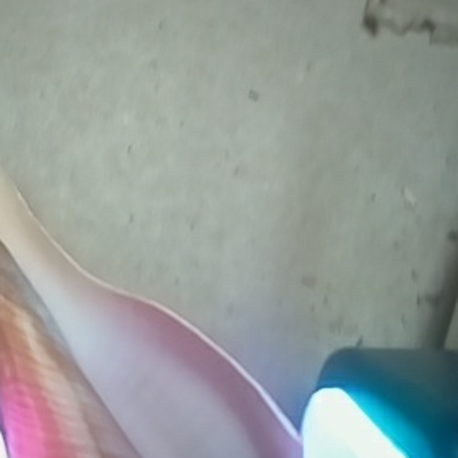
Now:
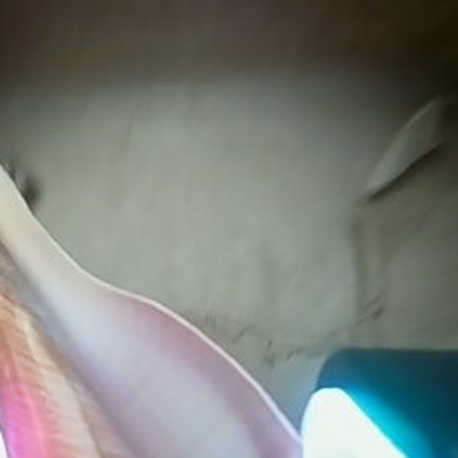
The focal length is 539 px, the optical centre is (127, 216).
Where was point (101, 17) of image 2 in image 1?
out of view
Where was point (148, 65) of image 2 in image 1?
out of view
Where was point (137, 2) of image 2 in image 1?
out of view
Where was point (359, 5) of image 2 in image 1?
out of view
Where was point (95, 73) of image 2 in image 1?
out of view
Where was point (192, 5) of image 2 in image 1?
out of view
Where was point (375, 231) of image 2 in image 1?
out of view
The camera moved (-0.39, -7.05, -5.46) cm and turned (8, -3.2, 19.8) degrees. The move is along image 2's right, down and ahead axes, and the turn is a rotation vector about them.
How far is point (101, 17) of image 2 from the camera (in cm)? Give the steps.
Same point in image 1: out of view, so can't triangulate
Depth by eye ≈ 16.7 cm
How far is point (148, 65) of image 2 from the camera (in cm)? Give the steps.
Same point in image 1: out of view, so can't triangulate
Depth by eye ≈ 16.9 cm
